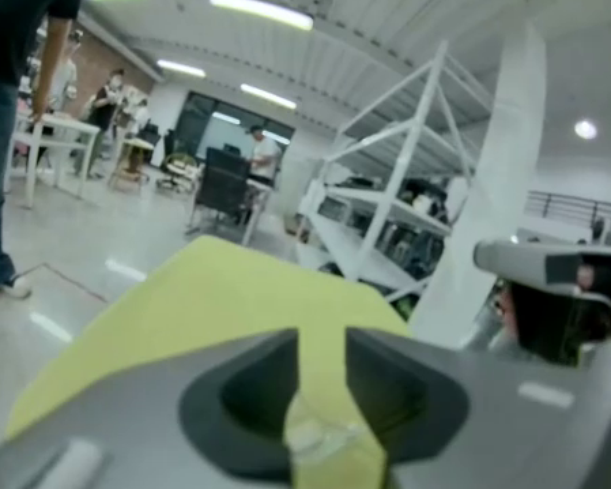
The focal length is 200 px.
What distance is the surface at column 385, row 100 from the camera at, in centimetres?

131.3 cm.

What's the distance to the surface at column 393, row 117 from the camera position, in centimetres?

156.3 cm.

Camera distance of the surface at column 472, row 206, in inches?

33.3 in.

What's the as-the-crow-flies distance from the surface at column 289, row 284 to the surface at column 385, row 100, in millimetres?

1602 mm.

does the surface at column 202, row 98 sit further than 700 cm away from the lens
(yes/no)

No.

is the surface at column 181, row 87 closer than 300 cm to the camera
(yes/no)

No.

